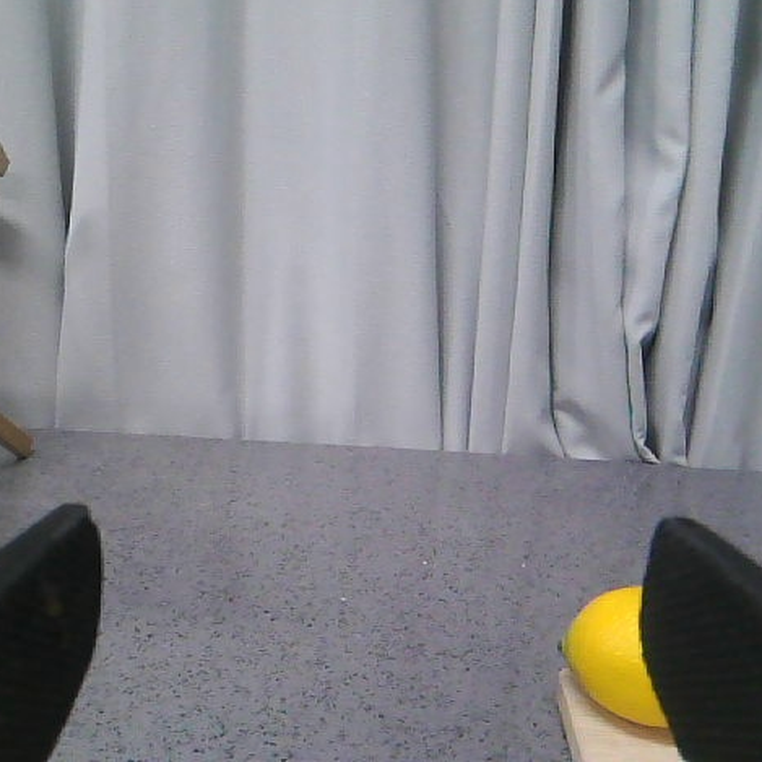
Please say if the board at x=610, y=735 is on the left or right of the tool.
Right
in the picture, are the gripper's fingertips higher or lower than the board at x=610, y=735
Higher
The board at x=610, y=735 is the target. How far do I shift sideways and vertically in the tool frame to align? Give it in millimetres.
Right: 118 millimetres, then down: 254 millimetres
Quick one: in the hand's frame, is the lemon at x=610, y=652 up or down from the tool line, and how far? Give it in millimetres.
Down: 211 millimetres
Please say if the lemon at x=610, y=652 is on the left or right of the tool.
Right
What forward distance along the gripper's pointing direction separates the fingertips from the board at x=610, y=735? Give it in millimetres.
Roughly 210 millimetres
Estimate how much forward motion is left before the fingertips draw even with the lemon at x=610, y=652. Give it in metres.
Roughly 0.219 metres
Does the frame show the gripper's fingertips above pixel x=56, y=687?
Yes
